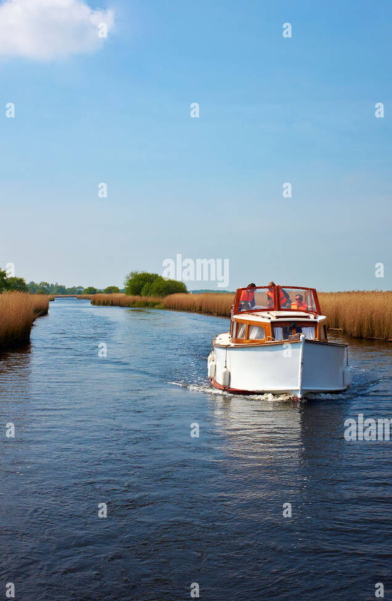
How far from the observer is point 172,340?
105 feet

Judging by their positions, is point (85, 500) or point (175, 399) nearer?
point (85, 500)

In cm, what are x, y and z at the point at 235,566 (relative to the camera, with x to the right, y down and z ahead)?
(36, 242, 544)

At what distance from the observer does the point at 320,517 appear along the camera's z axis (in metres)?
6.79

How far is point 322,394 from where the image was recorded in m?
14.9

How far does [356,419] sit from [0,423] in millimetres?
7193

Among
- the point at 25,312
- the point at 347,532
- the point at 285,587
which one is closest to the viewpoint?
the point at 285,587

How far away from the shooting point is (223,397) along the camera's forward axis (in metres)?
15.7

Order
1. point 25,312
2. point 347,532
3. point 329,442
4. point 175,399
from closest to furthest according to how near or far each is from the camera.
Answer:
point 347,532 < point 329,442 < point 175,399 < point 25,312

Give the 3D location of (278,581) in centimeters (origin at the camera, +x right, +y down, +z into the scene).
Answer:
(71, 242, 517)

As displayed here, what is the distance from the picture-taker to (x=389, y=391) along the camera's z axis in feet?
51.8

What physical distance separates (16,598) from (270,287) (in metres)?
12.6

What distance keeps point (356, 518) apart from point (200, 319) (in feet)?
147

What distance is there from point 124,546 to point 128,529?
449 millimetres

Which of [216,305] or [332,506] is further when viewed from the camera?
[216,305]

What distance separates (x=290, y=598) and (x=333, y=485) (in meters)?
3.37

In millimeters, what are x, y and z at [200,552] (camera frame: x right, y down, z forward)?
(42, 2424, 5776)

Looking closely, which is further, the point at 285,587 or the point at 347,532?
the point at 347,532

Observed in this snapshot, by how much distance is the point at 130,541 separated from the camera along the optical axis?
238 inches

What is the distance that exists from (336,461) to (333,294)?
3662cm

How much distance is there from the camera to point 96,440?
33.9ft

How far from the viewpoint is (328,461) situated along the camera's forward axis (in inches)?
368

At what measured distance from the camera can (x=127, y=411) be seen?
1305 cm
